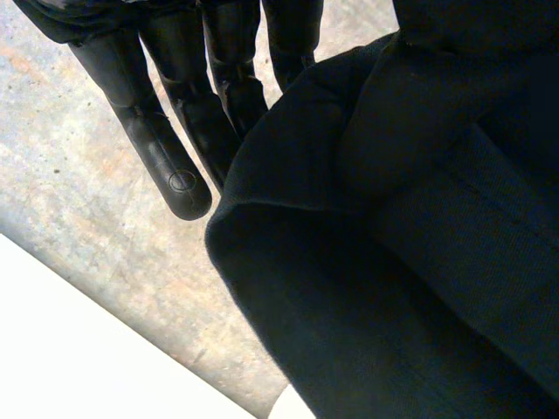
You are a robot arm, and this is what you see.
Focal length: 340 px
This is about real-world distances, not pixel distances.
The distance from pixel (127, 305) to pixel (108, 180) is 19 centimetres.
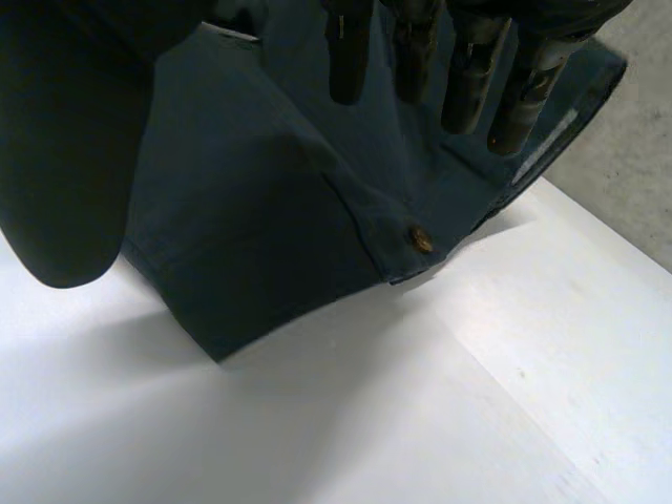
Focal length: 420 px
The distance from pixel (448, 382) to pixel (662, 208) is 58 centimetres.
